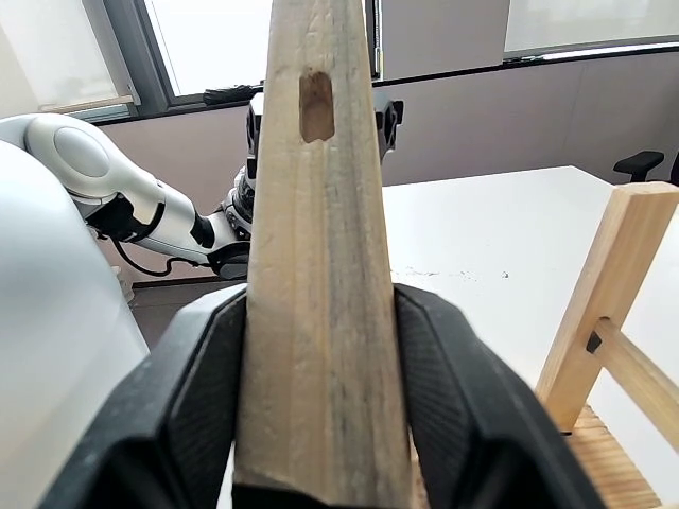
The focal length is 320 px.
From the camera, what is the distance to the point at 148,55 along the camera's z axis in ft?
4.100

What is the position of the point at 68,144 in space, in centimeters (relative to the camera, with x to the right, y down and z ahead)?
(-22.6, -11.0, 27.3)

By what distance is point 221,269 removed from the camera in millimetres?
440

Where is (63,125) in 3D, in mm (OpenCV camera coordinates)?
(-231, -126, 272)

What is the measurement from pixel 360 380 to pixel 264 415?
24mm

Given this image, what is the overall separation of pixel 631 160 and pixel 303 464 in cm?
135.8

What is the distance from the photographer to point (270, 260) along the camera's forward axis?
0.301 feet

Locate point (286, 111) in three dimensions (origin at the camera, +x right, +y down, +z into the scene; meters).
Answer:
(-0.016, -0.054, 0.107)

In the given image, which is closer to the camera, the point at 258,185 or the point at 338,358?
the point at 338,358

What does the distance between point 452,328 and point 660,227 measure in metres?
0.210

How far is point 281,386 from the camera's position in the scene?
0.078m

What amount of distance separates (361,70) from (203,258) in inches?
13.92

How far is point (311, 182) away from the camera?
3.86 inches

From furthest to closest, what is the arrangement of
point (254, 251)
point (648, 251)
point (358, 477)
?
1. point (648, 251)
2. point (254, 251)
3. point (358, 477)

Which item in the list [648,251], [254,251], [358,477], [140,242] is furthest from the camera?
[140,242]

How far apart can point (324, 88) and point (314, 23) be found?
0.097 feet

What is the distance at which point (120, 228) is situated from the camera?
1.095 ft

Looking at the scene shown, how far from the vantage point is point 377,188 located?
3.87 inches

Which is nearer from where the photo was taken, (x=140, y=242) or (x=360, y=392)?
(x=360, y=392)

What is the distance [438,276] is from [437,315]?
47.3 cm

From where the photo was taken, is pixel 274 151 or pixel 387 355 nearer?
pixel 387 355

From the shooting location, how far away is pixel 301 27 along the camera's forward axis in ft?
0.386

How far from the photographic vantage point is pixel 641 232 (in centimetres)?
19.0
